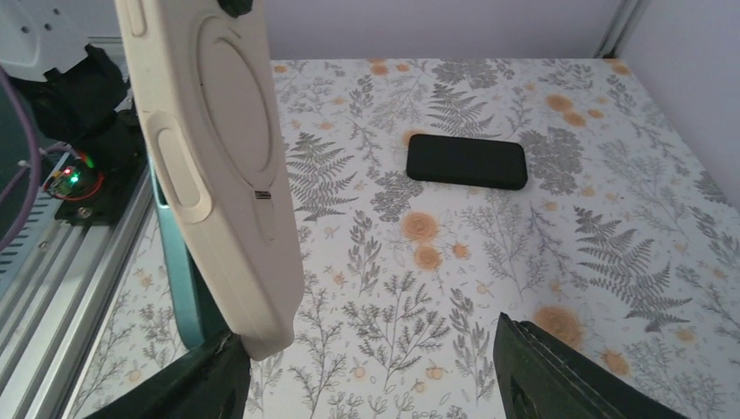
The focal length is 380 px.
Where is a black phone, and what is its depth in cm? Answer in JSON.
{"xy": [458, 161], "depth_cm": 47.9}
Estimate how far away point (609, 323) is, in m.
0.364
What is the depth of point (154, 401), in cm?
6.0
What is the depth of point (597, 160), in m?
0.497
